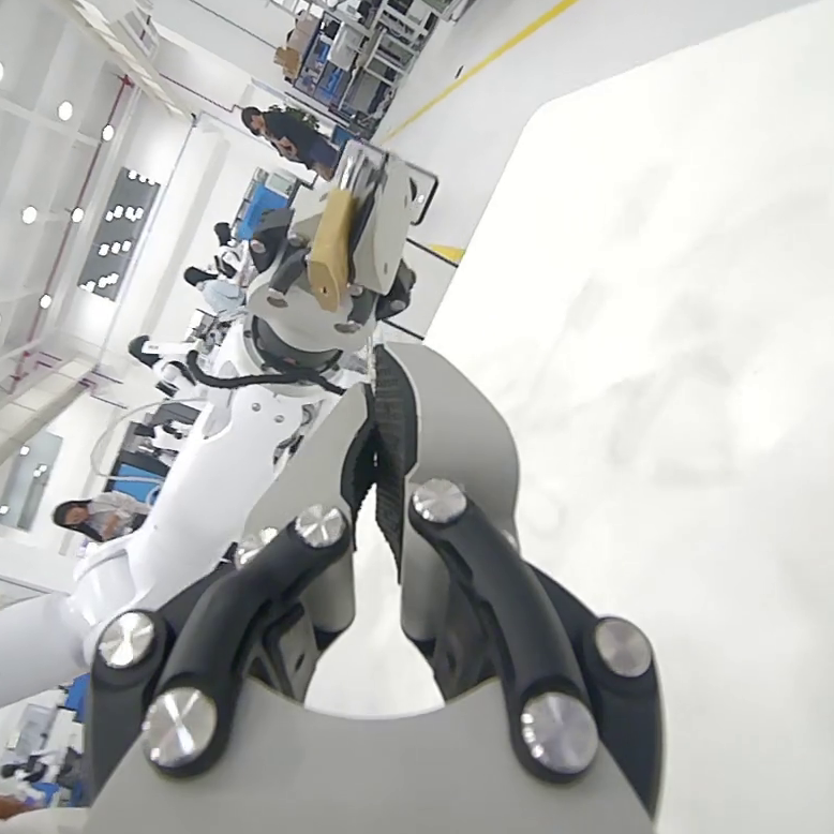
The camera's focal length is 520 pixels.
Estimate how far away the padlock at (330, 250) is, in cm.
21.1
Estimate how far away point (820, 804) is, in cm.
15.4
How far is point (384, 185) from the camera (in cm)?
20.7
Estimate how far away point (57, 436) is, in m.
5.980
